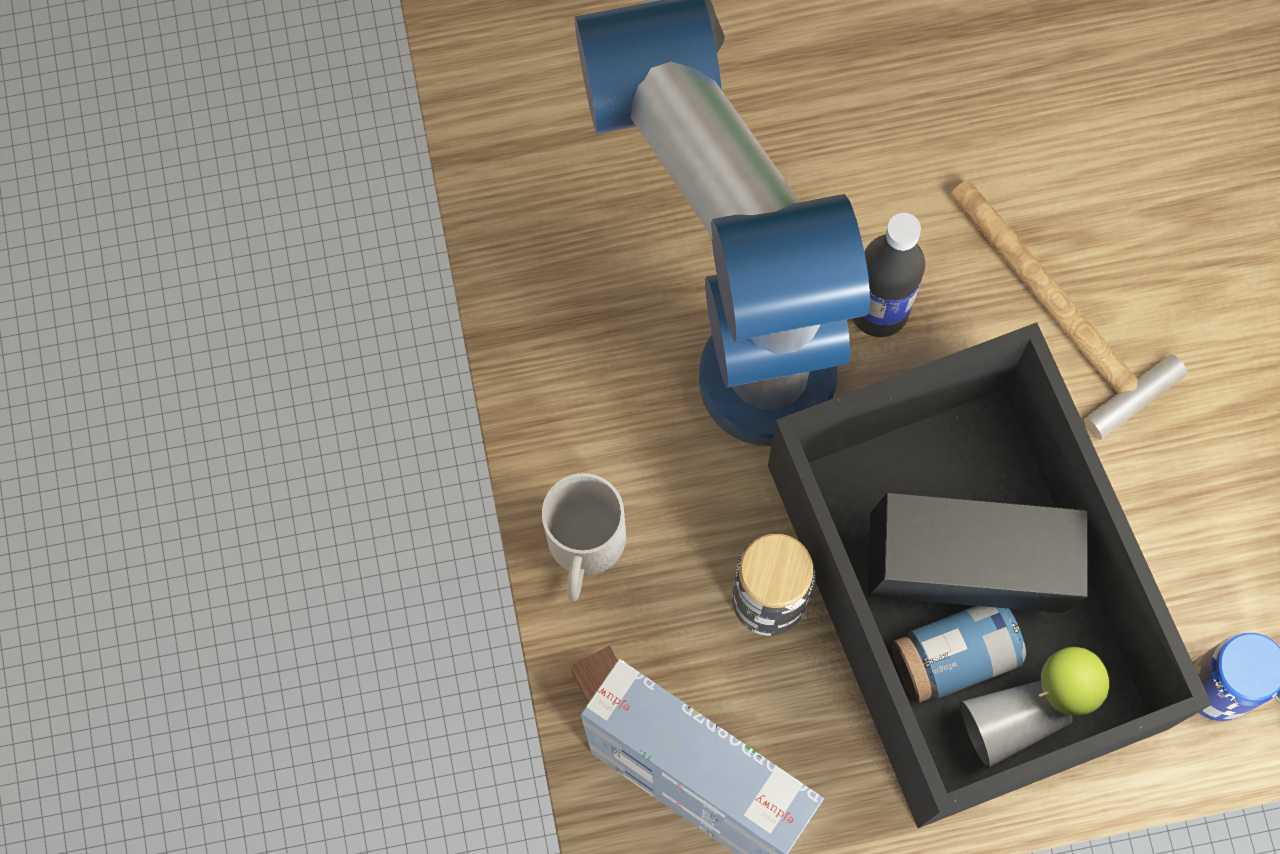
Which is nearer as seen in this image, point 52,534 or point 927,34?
point 927,34

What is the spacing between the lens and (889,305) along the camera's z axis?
6.808 feet

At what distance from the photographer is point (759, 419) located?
2115mm

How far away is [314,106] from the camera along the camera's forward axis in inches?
125.25

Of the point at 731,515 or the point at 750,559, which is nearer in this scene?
the point at 750,559

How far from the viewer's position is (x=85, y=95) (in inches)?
125.60

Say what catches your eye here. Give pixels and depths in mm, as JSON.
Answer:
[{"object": "bottle", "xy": [893, 276], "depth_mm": 2020}]

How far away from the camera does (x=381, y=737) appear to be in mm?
2935

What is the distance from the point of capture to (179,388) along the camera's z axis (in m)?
3.07

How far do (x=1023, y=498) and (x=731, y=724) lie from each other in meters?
0.36

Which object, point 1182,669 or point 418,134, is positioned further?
point 418,134

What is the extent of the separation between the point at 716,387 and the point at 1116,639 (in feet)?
1.50

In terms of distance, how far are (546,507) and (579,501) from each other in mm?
98

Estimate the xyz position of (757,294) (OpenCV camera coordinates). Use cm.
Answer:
(9.6, -10.8, 175.7)

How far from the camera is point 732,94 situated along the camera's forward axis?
224.4cm

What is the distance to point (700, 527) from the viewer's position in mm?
2123

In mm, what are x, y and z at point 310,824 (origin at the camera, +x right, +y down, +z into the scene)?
(-443, 535, 2905)

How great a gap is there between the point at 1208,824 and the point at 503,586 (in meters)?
1.00
